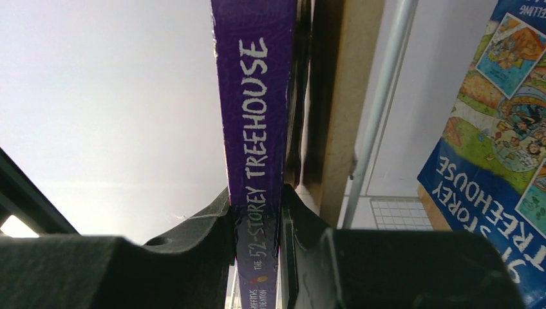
How far away is the purple book at (253, 22) from the hand's fingertips?

3.8 inches

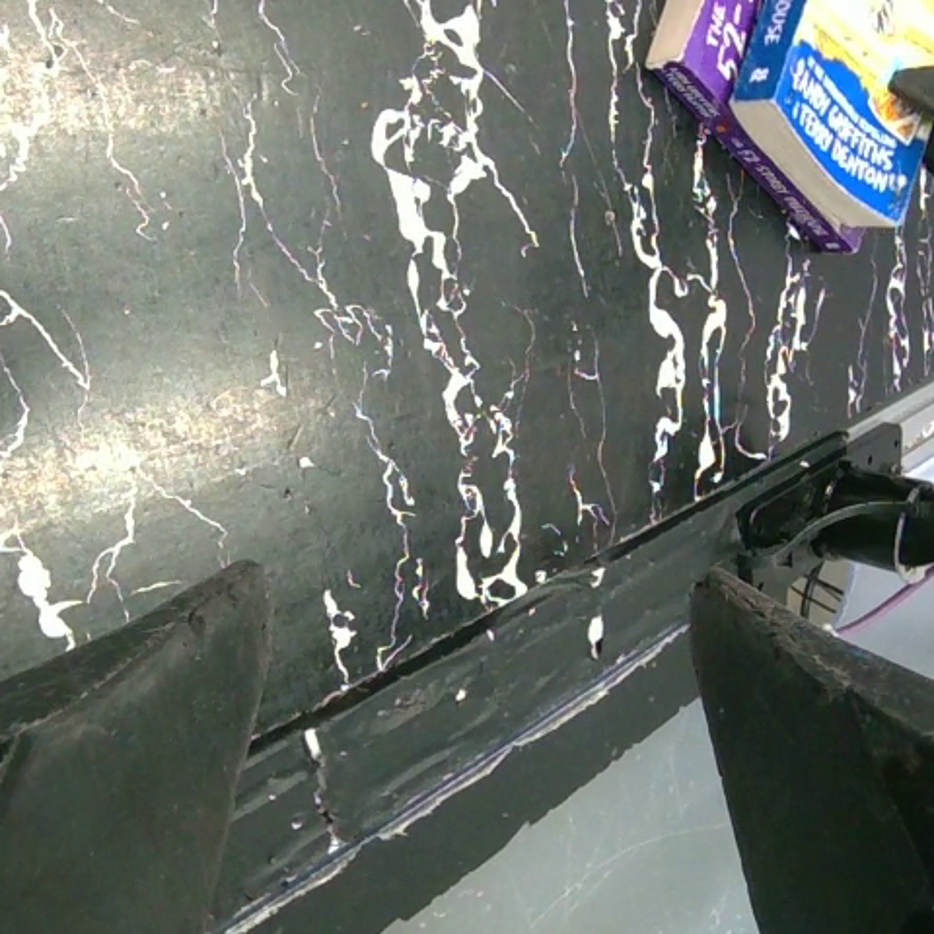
How far away is the purple book at (697, 57) from the hand's fingertips?

12.8 inches

